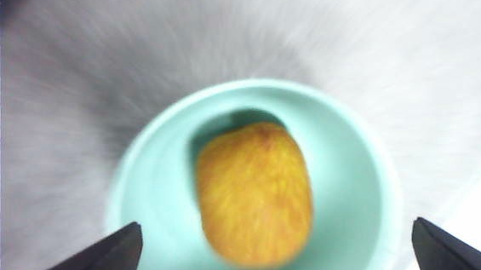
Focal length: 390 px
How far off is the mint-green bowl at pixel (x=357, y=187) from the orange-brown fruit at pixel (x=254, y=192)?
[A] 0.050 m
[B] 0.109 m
[A]
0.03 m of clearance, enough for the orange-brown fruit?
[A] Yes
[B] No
[B]
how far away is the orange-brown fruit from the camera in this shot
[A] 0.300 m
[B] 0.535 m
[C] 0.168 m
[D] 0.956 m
[C]
